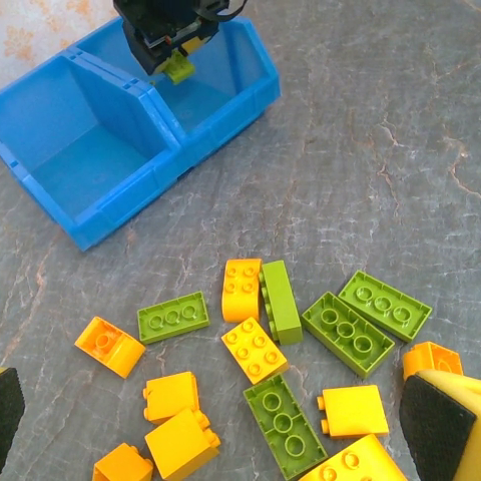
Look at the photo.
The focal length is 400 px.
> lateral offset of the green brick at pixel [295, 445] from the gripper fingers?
Right by 5.8 cm
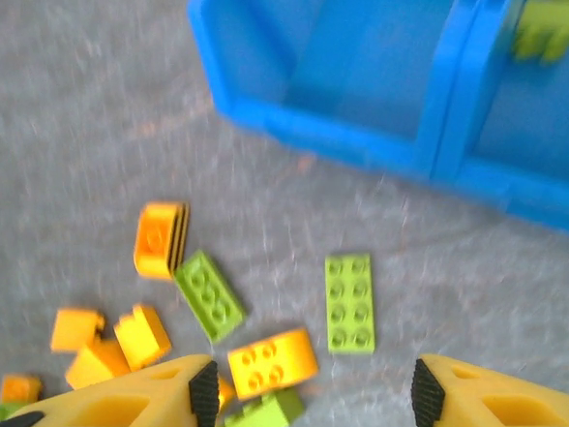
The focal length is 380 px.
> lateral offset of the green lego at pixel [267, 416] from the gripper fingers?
Left by 3.0 cm
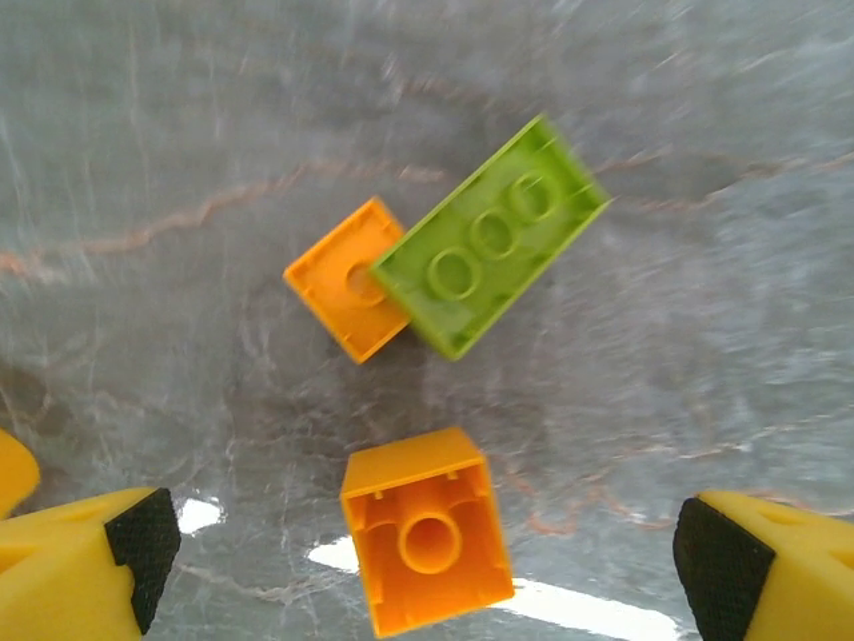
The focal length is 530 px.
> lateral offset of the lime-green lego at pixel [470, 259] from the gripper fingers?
Right by 1.1 cm
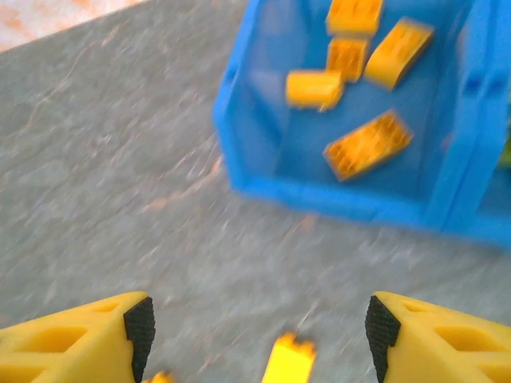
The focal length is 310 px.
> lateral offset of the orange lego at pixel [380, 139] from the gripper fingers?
Right by 10.0 cm
